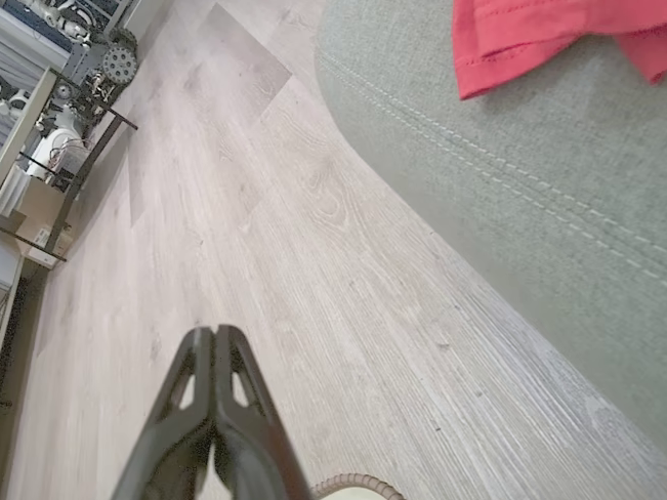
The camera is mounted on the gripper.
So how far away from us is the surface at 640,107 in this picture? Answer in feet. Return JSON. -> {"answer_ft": 0.7}
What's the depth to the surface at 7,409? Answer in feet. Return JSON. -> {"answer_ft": 6.0}
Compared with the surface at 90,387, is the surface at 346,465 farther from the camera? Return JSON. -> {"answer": false}
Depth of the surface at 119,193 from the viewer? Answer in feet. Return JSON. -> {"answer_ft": 6.5}
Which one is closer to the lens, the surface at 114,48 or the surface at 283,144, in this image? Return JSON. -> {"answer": "surface at 283,144"}
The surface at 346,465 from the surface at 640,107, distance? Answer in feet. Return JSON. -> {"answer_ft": 1.8}
